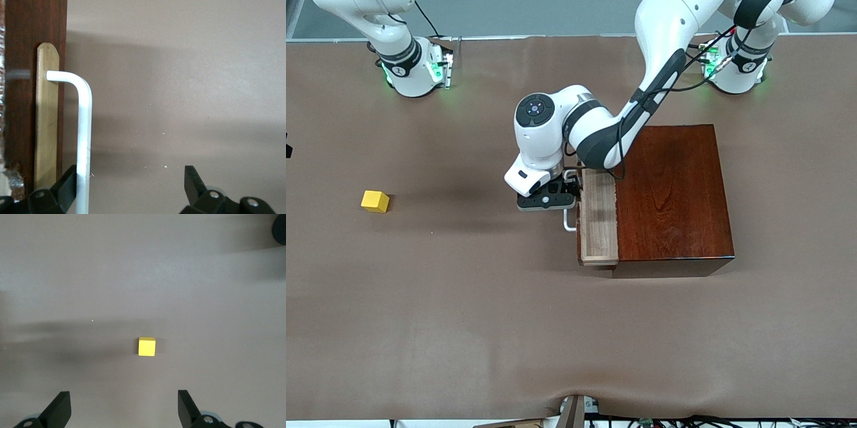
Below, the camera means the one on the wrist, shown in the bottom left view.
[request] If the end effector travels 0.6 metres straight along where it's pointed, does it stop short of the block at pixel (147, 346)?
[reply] No
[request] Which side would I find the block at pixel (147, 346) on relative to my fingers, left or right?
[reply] Right, no doubt.
